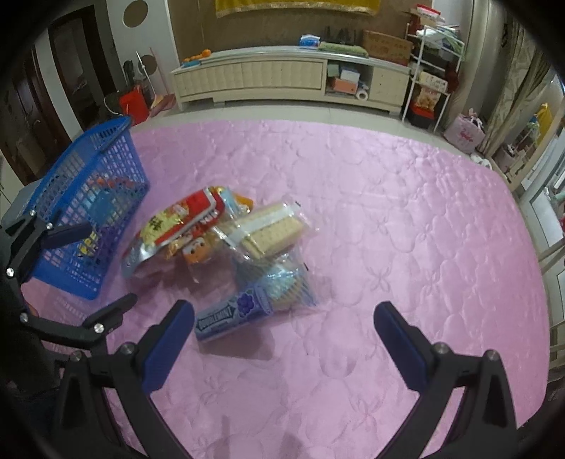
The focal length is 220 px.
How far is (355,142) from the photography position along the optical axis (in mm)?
351

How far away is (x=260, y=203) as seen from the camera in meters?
0.28

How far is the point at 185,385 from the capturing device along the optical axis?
164 mm

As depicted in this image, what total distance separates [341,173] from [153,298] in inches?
12.12

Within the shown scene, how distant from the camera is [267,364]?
0.588 ft

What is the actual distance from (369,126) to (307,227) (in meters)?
1.27

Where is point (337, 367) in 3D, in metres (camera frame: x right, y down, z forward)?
(0.051, 0.121, 0.175)

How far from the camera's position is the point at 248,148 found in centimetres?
34.6

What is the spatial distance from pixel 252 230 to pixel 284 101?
5.020 feet

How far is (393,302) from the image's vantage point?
20.5 cm

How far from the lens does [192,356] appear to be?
0.595 ft

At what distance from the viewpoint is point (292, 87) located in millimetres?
1229

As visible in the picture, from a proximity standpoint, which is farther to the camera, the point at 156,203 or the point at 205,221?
the point at 156,203

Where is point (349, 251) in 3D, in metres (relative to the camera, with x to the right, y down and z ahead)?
(0.075, 0.013, 0.239)

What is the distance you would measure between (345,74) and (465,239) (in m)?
1.41

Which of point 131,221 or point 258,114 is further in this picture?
point 258,114

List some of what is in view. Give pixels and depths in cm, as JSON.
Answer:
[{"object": "blue gum pack", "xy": [226, 316], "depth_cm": 17.3}, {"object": "pink quilted bed", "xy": [388, 219], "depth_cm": 26.1}]

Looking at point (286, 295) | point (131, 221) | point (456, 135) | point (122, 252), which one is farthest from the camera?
point (456, 135)
